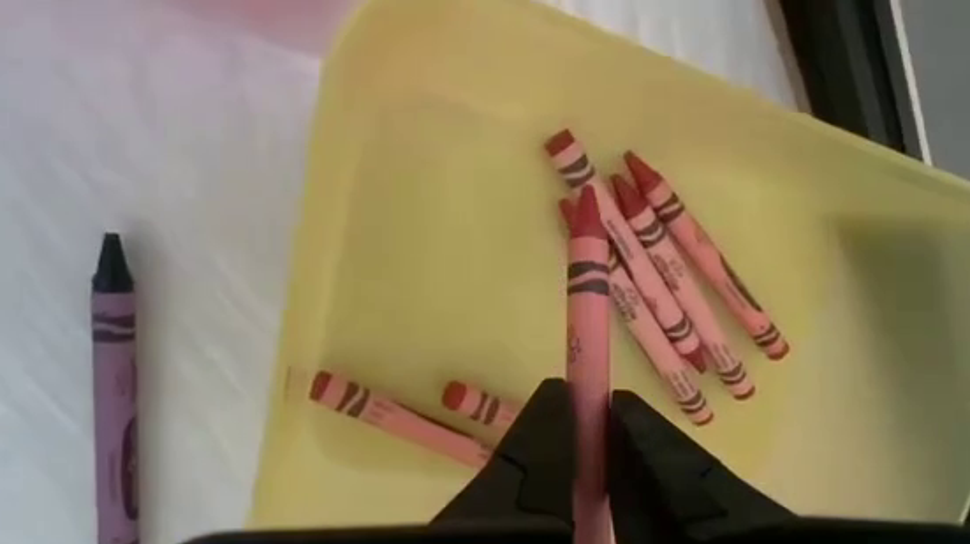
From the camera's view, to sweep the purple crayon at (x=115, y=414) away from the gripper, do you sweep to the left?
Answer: Yes
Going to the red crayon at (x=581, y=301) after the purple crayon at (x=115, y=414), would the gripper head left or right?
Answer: Right
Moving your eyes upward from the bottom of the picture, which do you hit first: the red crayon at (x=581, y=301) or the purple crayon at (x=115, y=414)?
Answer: The purple crayon
